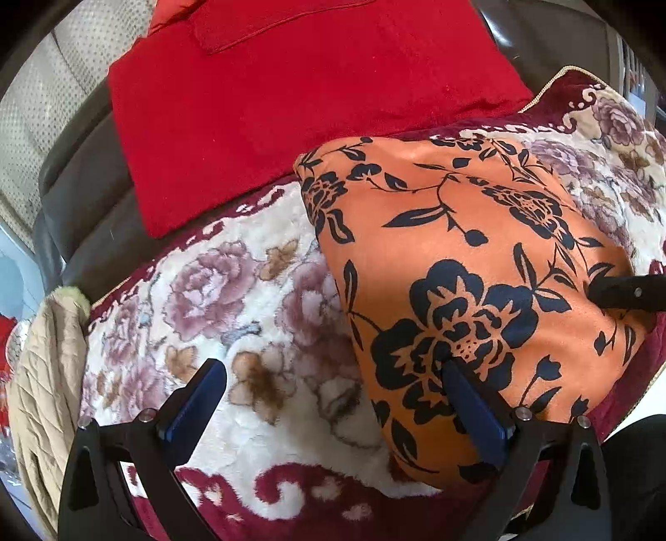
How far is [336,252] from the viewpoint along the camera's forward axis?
15.7cm

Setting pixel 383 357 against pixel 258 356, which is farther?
pixel 258 356

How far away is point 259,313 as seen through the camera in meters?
0.229

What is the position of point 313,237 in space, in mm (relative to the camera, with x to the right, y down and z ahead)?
(-19, -49, 252)

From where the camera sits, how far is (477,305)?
105 millimetres

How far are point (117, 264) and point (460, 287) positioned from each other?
24.00 inches

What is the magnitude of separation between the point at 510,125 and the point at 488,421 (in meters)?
0.473

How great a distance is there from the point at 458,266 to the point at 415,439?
3.31 inches

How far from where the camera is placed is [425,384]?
0.341 feet

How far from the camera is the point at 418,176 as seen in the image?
6.80 inches

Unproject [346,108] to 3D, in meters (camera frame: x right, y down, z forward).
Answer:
(0.022, -0.296, 0.350)

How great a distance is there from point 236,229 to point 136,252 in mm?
289

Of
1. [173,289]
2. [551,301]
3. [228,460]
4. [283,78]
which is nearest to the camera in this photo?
[551,301]

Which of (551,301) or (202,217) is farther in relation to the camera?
(202,217)

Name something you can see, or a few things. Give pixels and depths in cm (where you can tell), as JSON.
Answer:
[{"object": "beige quilted cloth", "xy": [46, 375]}, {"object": "plush floral blanket", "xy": [233, 291], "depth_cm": 25.6}]

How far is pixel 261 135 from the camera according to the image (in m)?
0.366

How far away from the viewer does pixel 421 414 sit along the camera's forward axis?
0.098 meters

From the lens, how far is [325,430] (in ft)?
0.505
